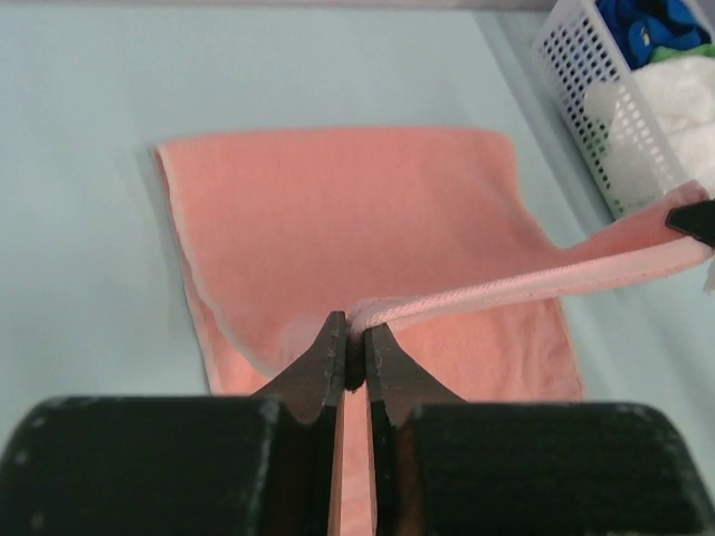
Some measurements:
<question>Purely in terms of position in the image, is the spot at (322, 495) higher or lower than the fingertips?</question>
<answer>lower</answer>
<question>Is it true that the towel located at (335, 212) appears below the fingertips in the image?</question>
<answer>no</answer>
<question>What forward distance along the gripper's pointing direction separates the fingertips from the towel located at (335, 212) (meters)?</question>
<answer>0.178</answer>
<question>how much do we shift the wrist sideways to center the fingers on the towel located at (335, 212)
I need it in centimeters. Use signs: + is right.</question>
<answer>-1.8</answer>
